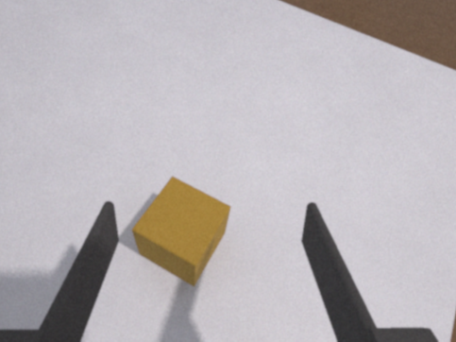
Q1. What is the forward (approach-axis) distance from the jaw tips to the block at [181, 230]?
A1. 53mm

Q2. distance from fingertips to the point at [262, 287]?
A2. 116mm

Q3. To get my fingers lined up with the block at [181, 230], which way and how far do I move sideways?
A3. left: 18mm

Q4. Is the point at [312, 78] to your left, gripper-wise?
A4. nope

